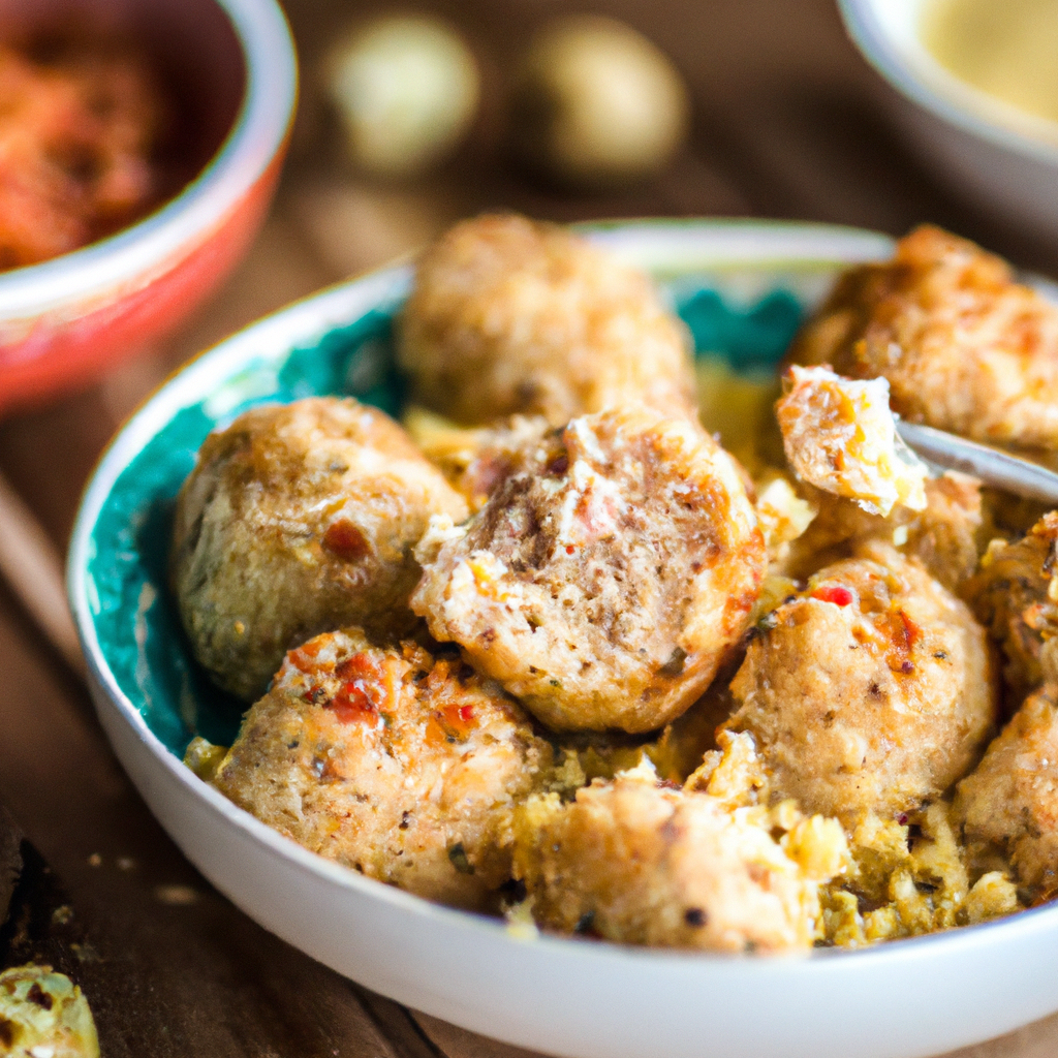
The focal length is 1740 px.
Which is further into the scene, the point at (546, 255) or the point at (811, 724)?
the point at (546, 255)

Tell me the distance from the camera to the bitten meatball at (602, 573). I need it in cm.
22.1 cm

What's the camera's distance to the point at (633, 876) (cm)?
20.2 cm

How far is the point at (951, 761) from me, looking through this camera (cm)?
22.5 cm

What is the direct line distance between the bitten meatball at (602, 573) and the point at (951, 761) (cm)?
5.2 cm

How much distance lies between the point at (546, 255) and the point at (633, 876), point to point (cm)?
12.0 cm

